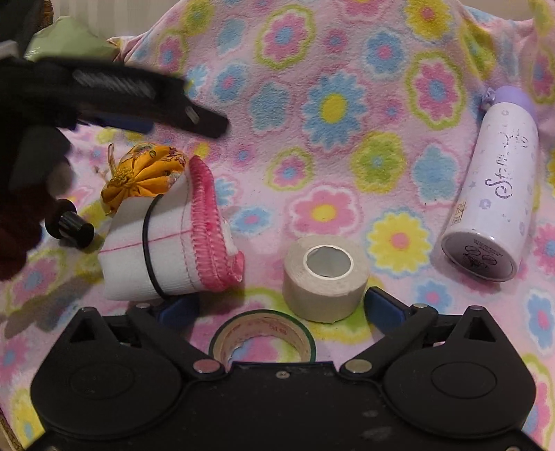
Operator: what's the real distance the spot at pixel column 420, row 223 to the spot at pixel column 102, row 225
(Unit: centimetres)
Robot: 27.9 cm
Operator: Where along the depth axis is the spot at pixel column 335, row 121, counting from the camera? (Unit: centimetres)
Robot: 22.4 cm
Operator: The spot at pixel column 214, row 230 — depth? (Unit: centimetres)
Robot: 11.8 cm
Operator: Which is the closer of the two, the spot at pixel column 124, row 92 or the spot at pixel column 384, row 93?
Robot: the spot at pixel column 124, row 92
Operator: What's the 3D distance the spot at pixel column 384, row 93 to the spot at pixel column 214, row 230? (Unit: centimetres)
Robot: 19.5 cm
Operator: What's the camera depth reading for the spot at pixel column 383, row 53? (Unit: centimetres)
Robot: 18.9 cm
